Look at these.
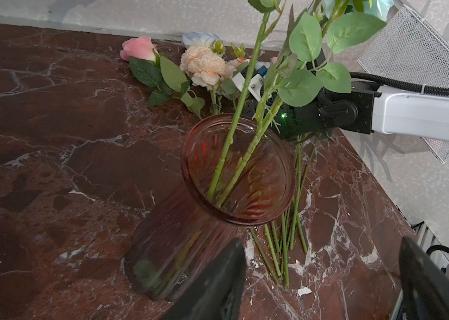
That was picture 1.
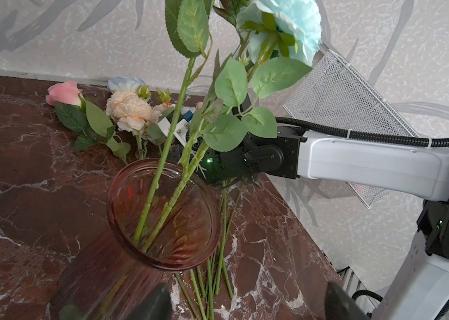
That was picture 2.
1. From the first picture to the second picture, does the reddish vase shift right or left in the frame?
Left
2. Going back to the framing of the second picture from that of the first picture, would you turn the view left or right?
Right
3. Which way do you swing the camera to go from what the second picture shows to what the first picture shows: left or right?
Left
